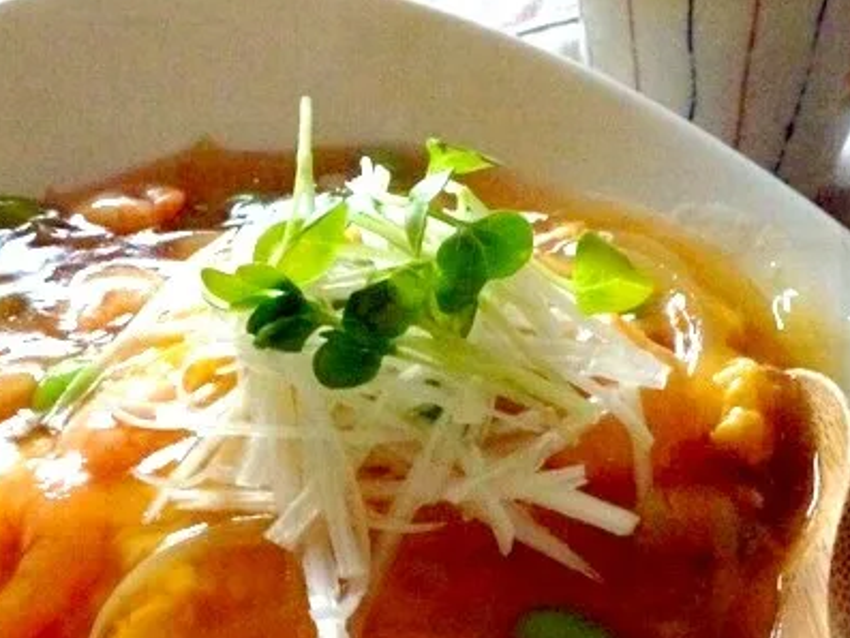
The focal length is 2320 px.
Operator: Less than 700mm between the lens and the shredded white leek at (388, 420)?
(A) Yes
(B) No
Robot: (A) Yes
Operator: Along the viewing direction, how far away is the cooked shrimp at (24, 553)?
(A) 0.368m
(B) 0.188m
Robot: (A) 0.368m
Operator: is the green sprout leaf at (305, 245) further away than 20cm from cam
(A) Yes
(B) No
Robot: (A) Yes
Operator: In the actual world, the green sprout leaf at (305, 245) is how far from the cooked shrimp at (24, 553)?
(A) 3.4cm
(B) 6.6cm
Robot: (B) 6.6cm
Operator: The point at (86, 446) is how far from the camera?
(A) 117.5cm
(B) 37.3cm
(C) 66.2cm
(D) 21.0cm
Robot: (B) 37.3cm
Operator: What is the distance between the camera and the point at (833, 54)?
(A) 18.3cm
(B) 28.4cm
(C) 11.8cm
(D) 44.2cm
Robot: (D) 44.2cm
